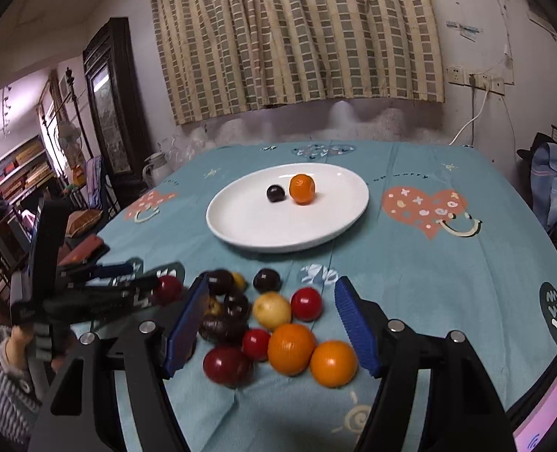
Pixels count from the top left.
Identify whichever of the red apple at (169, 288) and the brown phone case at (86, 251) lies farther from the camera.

brown phone case

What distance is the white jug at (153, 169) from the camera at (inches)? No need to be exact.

39

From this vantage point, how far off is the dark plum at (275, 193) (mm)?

390

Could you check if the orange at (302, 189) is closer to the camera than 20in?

yep

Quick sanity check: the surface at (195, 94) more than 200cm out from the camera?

nope

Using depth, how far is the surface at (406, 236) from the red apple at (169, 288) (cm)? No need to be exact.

30

